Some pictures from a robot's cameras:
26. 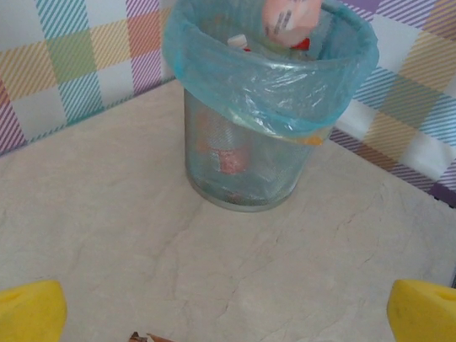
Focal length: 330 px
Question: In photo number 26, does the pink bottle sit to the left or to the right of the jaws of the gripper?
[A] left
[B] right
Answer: B

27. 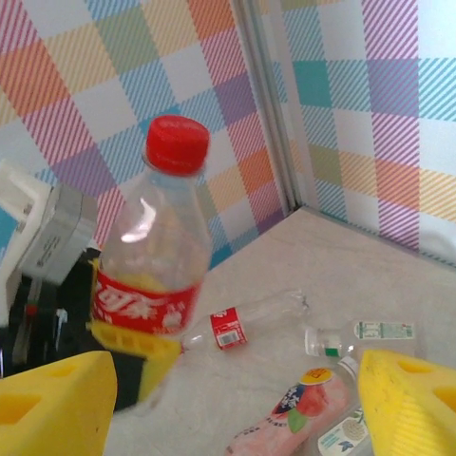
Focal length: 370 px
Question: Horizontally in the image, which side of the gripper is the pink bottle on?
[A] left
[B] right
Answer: B

